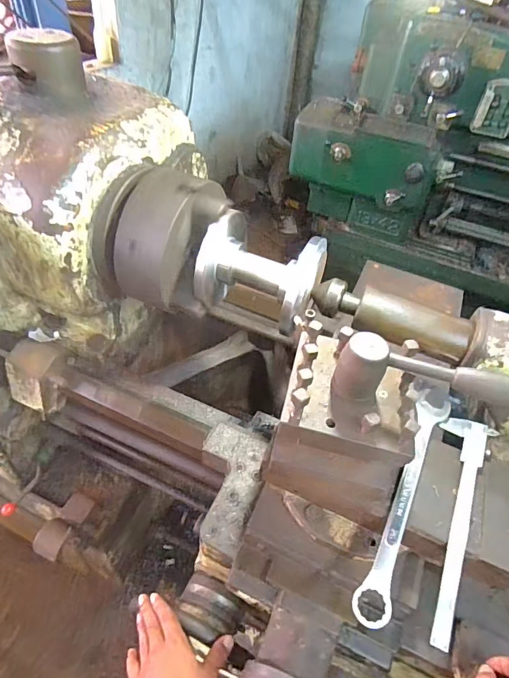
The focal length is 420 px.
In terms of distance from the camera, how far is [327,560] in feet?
1.739

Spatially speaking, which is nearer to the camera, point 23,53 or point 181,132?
point 23,53

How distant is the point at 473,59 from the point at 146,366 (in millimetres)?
1627

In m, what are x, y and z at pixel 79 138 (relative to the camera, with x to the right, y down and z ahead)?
(-0.251, -0.288, 0.608)

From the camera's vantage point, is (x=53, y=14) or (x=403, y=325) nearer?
(x=403, y=325)

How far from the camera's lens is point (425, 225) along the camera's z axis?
1.915 m

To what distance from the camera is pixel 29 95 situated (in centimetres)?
68.5

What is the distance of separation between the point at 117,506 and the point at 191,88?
2.253 m

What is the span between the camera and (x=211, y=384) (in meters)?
1.027

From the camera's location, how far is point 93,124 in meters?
0.630

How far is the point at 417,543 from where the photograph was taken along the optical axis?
20.21 inches

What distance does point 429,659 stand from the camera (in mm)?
507

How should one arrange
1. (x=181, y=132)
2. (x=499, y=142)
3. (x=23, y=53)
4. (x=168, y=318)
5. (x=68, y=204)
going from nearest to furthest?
(x=68, y=204) → (x=23, y=53) → (x=181, y=132) → (x=168, y=318) → (x=499, y=142)

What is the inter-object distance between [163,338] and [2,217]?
1.564 feet

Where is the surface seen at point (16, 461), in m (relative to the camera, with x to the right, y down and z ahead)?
(-0.528, 0.273, 0.939)

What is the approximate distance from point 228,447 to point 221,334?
21.27 inches

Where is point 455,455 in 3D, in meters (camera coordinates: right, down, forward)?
(0.264, 0.153, 0.555)

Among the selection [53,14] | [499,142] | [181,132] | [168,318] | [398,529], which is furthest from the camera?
[53,14]

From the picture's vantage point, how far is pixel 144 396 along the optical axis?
780mm

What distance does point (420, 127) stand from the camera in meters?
1.684

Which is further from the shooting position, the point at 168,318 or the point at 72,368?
the point at 168,318

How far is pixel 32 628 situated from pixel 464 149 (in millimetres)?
2303

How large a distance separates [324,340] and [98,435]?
2.004 feet
